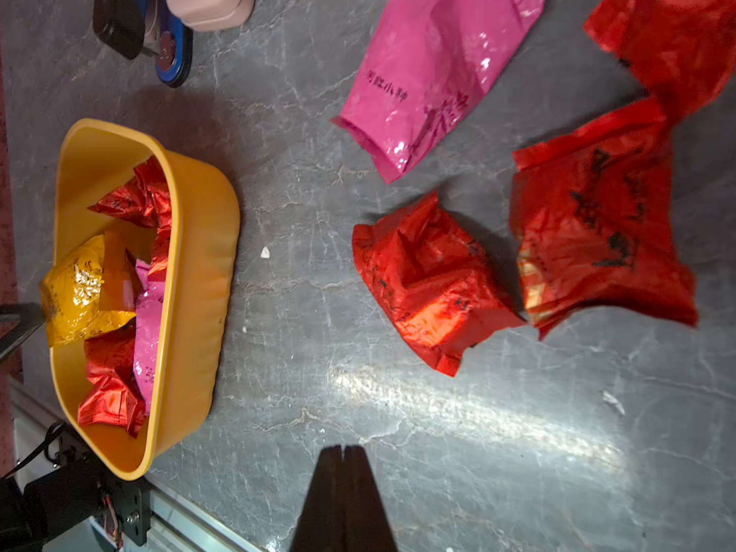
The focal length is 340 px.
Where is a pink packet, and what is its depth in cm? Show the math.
Position in the image: (433, 68)
Opposite edges: (380, 20), (487, 93)
Apparent size = √((487 − 380)² + (93 − 20)²) = 130 px
True size ≈ 6.2 cm
Distance from the camera = focal length × true size / apparent size = 340 × 6.2 / 130 = 16.2 cm
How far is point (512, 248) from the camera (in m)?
0.173
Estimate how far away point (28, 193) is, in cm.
47.4
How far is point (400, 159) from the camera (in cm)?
17.3
